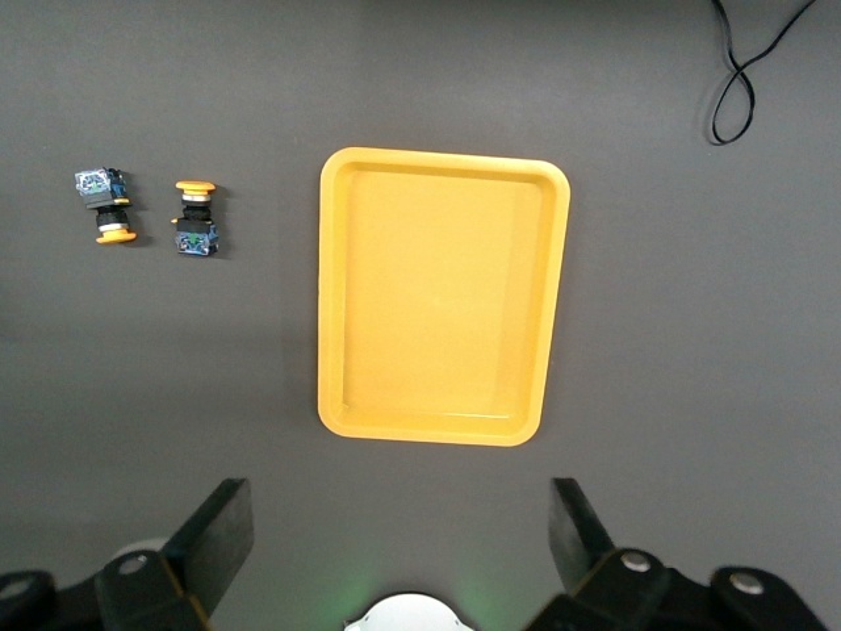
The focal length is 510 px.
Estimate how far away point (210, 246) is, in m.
0.566
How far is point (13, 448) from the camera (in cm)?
65.0
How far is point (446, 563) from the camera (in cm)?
69.1
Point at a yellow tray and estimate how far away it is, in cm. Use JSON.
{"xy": [329, 296], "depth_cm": 56.7}
